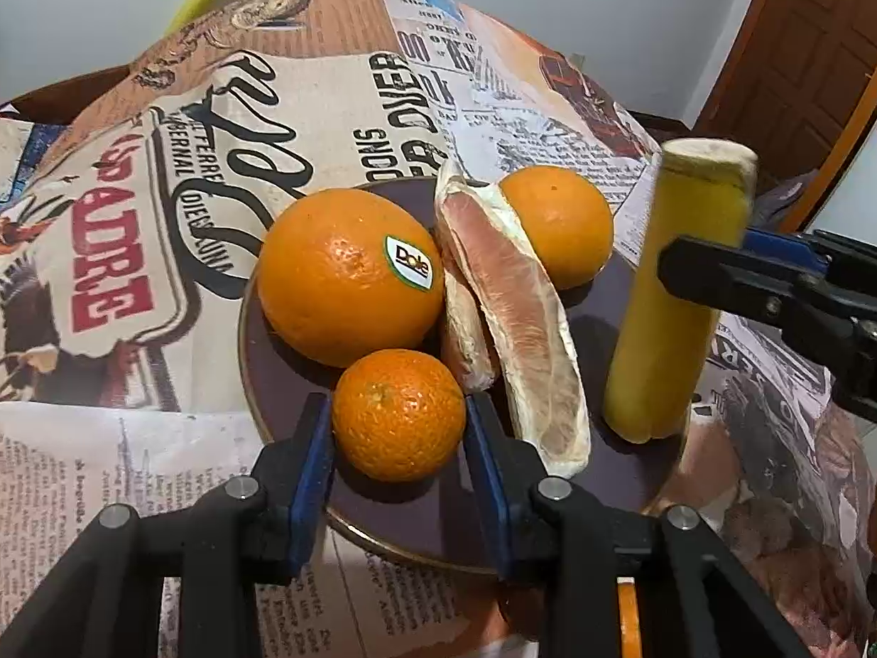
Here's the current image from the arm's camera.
Prompt: The small orange at (398, 402) is the goal: which vertical direction on screen gets the peeled citrus segment at (500, 268) there?
Response: Down.

Prompt: For the small orange at (398, 402) to reach the location of the dark plate at (429, 524), what distances along the camera's left/right, up/down and forward/back are needed? Give it in centimetres.
Response: Right 0.9 centimeters / down 4.4 centimeters / forward 1.5 centimeters.

Prompt: Would the gripper, opening to 9 centimeters, be wide enough for the small orange at (398, 402)? (yes/no)
Response: Yes.

